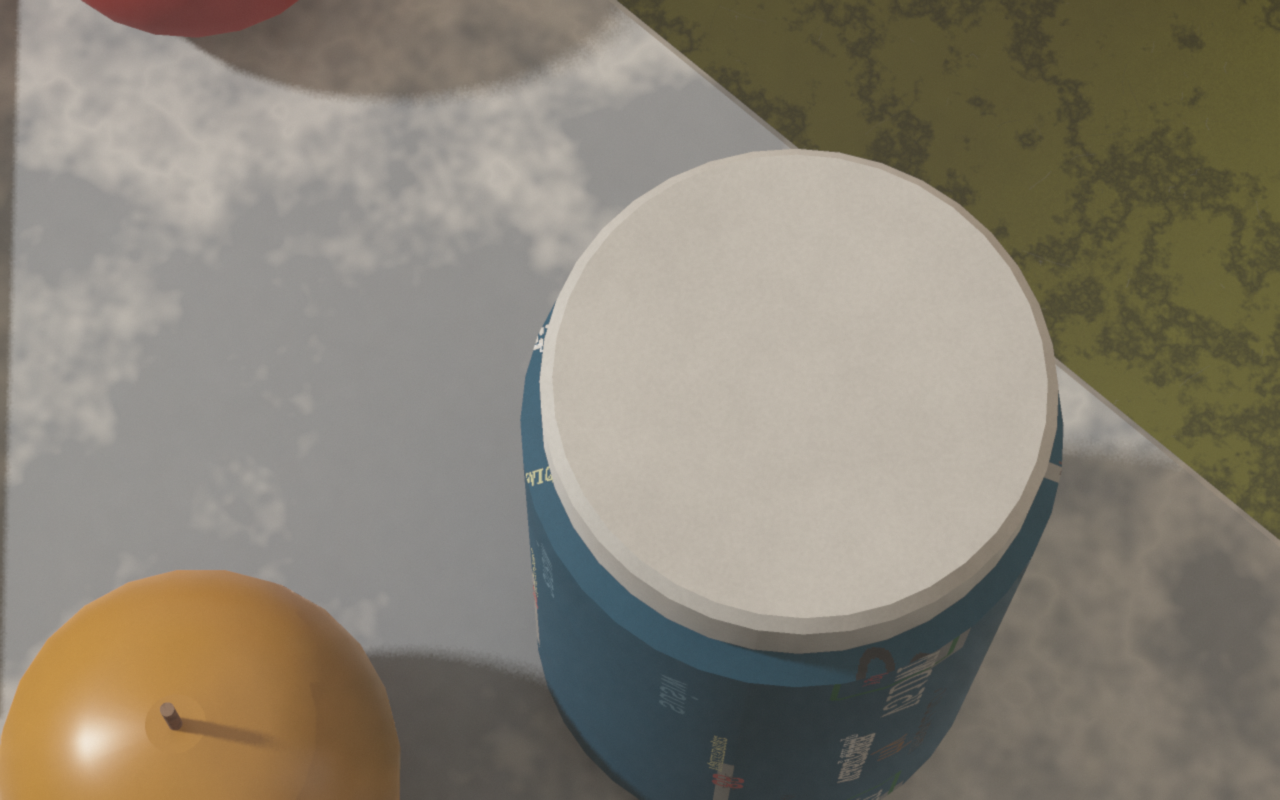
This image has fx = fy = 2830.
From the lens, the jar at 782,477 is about 0.440 m away.
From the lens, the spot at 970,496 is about 0.440 m away.
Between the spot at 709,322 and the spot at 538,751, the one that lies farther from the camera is the spot at 538,751.
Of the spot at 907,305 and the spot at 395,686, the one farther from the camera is the spot at 395,686.
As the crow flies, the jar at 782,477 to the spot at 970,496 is 0.029 m.
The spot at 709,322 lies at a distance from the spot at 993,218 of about 1.127 m.
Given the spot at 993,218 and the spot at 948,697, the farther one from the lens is the spot at 993,218.
